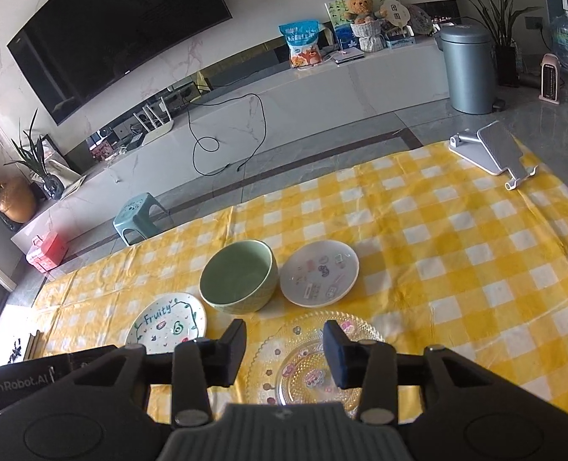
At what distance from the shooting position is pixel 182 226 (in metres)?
0.589

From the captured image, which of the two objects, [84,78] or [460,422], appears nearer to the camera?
[460,422]

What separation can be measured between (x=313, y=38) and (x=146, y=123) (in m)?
1.023

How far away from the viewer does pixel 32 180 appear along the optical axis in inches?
70.05

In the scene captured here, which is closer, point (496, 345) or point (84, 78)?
point (496, 345)

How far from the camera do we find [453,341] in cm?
26.3

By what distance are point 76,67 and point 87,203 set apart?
0.854 m

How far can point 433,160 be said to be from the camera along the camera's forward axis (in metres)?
0.459

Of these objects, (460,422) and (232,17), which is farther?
(232,17)

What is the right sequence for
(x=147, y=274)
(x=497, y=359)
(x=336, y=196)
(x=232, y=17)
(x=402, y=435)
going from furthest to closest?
(x=232, y=17)
(x=147, y=274)
(x=336, y=196)
(x=497, y=359)
(x=402, y=435)

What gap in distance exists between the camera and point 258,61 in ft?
5.039

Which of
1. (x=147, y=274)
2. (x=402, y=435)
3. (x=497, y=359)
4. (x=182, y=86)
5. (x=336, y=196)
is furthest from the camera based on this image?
(x=182, y=86)

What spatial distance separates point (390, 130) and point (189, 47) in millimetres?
1103

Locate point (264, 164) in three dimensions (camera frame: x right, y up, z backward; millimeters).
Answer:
(-92, 315, -1490)

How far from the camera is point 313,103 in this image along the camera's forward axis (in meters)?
1.425

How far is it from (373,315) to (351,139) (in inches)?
47.18

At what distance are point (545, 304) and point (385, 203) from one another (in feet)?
0.844

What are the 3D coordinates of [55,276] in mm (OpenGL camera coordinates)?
(-1496, -276, -1655)

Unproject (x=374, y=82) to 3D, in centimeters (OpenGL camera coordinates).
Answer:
(42.6, 71.6, -135.3)

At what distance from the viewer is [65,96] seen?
1393mm

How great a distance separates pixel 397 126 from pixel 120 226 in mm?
1373

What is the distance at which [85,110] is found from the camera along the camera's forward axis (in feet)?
5.113

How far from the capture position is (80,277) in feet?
2.056
